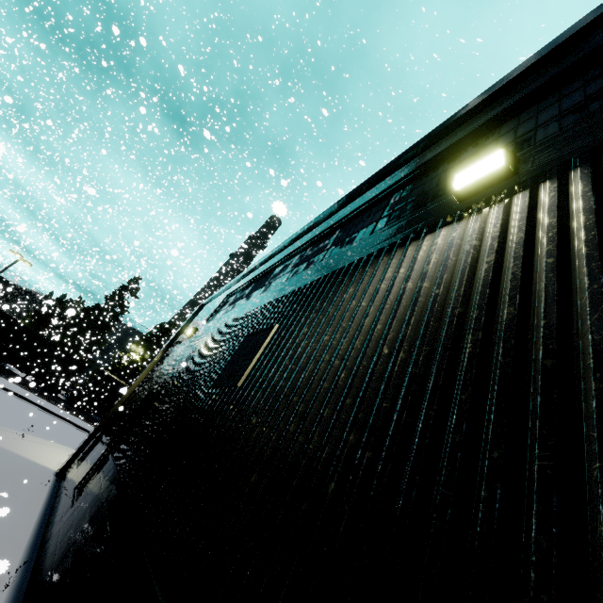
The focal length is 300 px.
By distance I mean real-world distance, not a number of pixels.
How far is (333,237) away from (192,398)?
3.85 m

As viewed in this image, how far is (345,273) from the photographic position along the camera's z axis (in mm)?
3723

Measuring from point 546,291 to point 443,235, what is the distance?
1239mm

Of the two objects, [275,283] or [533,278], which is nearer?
[533,278]

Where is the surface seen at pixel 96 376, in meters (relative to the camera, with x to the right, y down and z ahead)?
(-25.28, 9.24, 37.19)

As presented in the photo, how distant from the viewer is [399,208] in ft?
14.2

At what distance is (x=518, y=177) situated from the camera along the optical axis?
2.39 meters

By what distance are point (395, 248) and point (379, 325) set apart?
114 centimetres

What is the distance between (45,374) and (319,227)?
38942 millimetres

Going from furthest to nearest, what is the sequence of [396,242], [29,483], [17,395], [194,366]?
[17,395] → [29,483] → [194,366] → [396,242]

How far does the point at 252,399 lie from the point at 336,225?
4.04 m

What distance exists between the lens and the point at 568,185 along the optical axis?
1.92 m

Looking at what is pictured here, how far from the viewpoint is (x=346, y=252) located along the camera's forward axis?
4270 mm

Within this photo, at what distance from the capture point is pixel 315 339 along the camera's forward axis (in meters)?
3.08

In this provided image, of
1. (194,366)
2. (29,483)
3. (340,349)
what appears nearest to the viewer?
(340,349)

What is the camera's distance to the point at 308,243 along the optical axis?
684 cm

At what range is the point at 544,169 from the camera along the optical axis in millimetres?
2227

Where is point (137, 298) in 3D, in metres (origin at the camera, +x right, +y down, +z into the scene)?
(-26.69, -0.54, 48.94)

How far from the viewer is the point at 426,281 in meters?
2.35

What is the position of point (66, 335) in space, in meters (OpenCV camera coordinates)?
(-33.26, 4.87, 42.66)

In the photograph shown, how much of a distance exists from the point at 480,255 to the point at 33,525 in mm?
9351

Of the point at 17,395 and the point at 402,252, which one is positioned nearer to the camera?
the point at 402,252

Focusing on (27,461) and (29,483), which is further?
(27,461)
